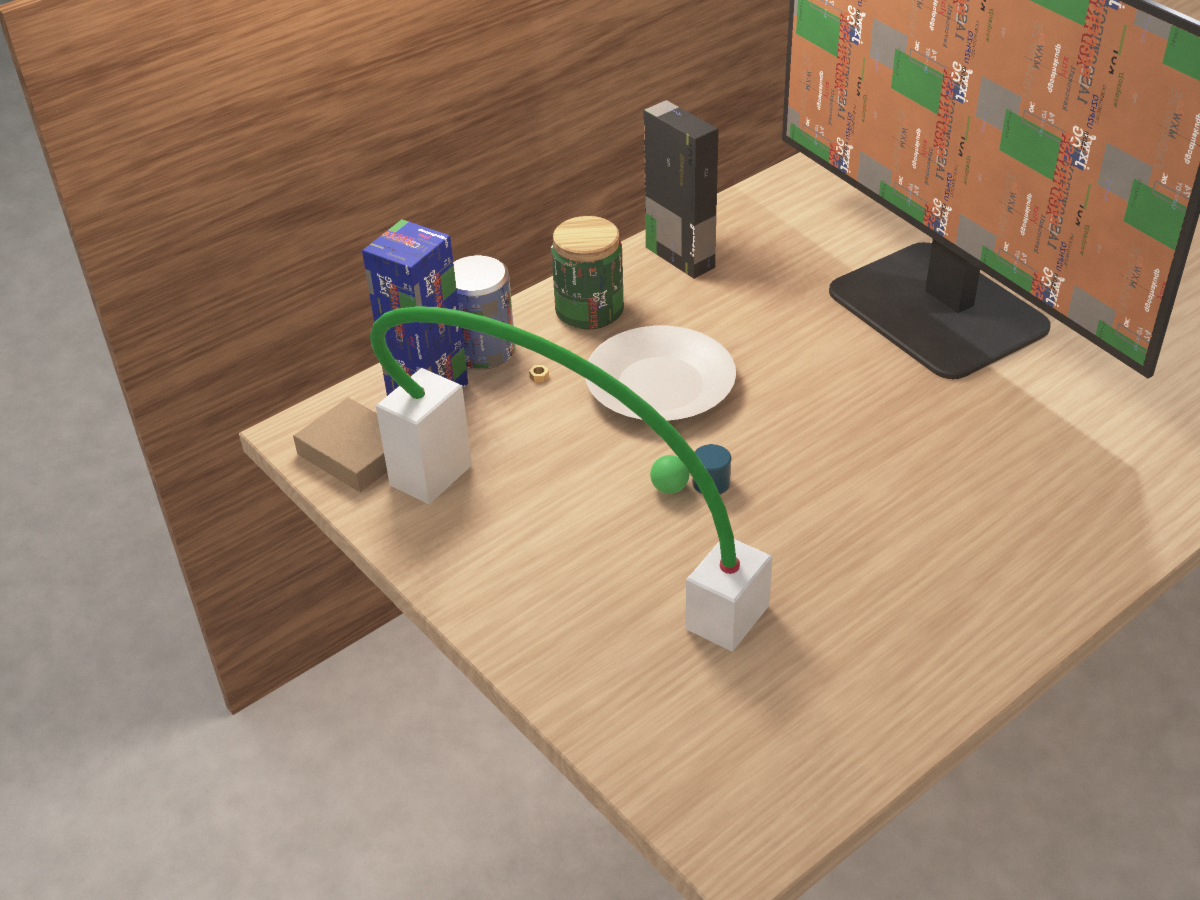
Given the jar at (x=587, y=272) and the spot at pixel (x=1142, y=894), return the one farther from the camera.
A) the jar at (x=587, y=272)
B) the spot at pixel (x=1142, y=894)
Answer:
B) the spot at pixel (x=1142, y=894)
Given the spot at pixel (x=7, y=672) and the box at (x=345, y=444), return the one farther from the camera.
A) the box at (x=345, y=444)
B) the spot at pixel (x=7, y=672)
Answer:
B) the spot at pixel (x=7, y=672)
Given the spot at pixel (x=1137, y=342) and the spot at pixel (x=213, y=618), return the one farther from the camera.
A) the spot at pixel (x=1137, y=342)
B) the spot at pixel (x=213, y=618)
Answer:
B) the spot at pixel (x=213, y=618)
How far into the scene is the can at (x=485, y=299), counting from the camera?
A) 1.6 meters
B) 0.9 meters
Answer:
A) 1.6 meters
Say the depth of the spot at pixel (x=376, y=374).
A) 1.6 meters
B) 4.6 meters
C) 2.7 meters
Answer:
A) 1.6 meters
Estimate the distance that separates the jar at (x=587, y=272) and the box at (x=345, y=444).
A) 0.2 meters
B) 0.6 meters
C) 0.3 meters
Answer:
C) 0.3 meters
